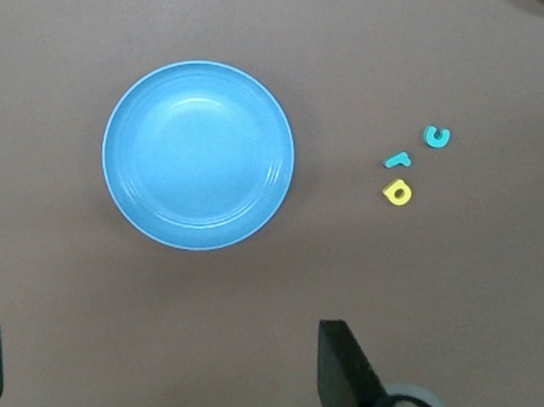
Is the blue plate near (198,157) still farther away than 20 cm along the line the tool tip is pointing? (yes/no) -> Yes
Lateral offset, tool tip to the blue plate? Answer in a sentence. -> My estimate is 1.3 cm to the right.
